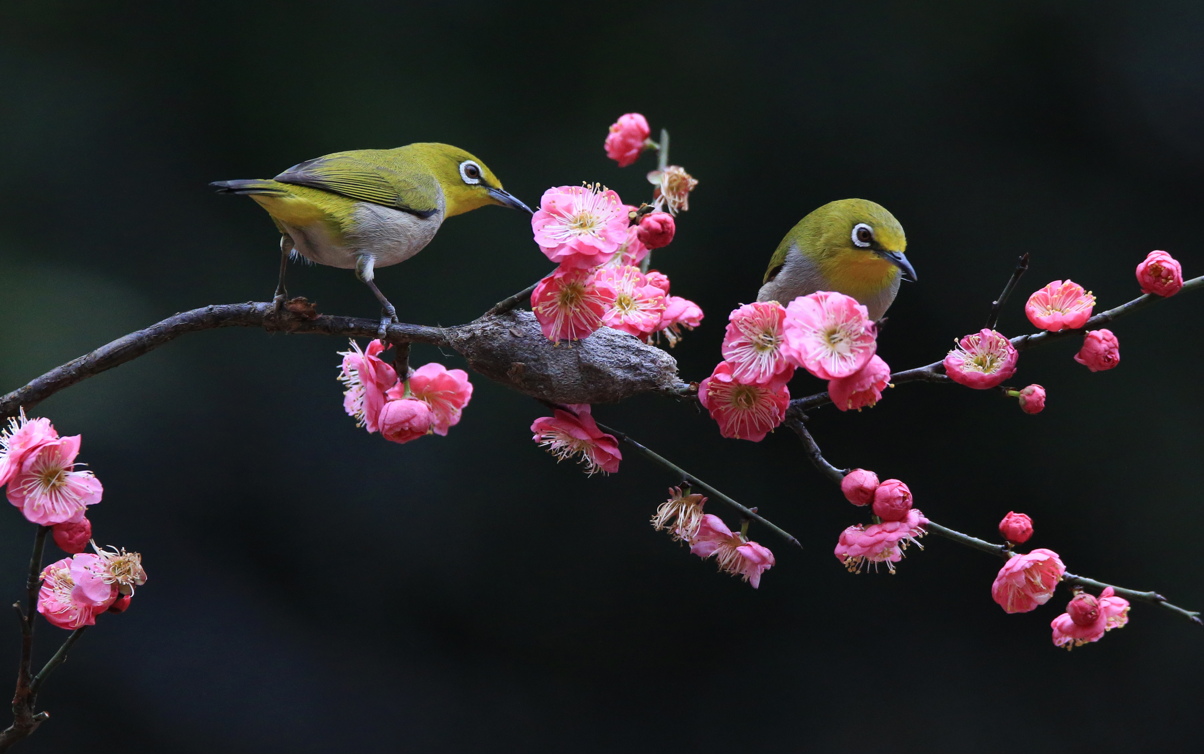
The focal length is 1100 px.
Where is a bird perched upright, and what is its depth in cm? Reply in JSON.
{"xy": [371, 206], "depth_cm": 39.1}
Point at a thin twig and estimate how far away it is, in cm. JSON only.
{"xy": [702, 486], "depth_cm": 35.6}
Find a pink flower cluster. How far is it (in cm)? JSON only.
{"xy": [785, 351], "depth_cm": 30.1}
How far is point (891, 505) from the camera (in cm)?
33.1
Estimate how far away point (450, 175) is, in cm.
44.1
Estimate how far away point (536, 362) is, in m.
0.337
